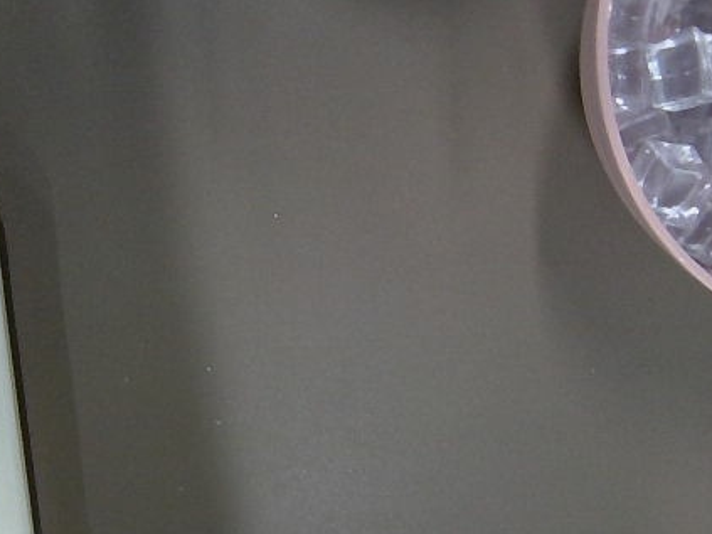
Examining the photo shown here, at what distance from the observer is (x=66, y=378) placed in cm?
35.0

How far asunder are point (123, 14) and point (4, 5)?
0.051m

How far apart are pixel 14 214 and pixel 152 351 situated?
0.086 meters

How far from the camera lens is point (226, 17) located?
13.11 inches

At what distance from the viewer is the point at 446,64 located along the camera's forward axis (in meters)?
0.341

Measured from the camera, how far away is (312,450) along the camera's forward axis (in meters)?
0.360

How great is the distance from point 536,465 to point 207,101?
22.4 cm

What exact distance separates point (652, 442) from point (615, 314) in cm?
6.4

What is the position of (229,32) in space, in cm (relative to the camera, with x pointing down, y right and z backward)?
(-10.1, -5.5, -33.4)

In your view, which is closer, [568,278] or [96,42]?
[96,42]

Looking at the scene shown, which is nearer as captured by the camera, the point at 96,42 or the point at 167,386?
the point at 96,42

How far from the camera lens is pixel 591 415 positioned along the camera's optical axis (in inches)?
14.39

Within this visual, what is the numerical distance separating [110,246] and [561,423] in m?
0.221

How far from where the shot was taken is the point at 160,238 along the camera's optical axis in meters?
0.344

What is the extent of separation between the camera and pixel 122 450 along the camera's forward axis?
35.5 cm

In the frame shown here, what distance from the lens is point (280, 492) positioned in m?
0.362

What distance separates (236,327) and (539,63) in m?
0.178

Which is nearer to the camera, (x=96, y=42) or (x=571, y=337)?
(x=96, y=42)

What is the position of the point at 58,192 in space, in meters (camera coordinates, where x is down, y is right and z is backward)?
(-0.033, -0.131, -0.339)

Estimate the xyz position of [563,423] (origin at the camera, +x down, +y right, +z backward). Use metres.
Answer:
(0.073, 0.096, -0.365)

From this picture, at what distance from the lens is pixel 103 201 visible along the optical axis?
0.340m
